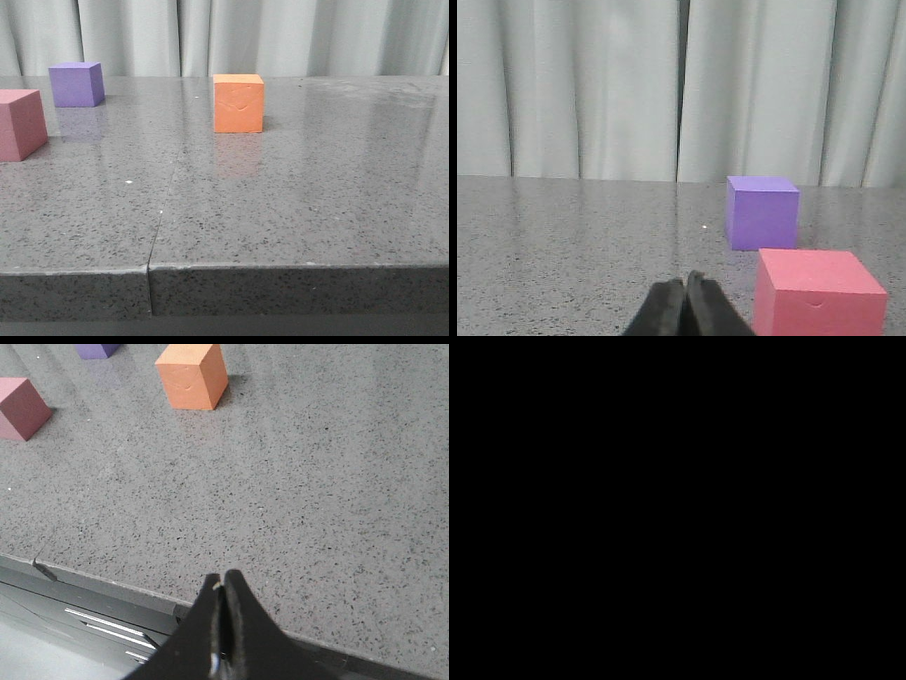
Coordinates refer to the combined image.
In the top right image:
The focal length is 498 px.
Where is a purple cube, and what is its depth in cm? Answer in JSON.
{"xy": [762, 211], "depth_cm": 46.7}
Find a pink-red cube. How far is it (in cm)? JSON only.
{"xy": [819, 315], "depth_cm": 26.7}
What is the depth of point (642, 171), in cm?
73.8
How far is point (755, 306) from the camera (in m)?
0.323
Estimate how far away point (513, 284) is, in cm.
39.2
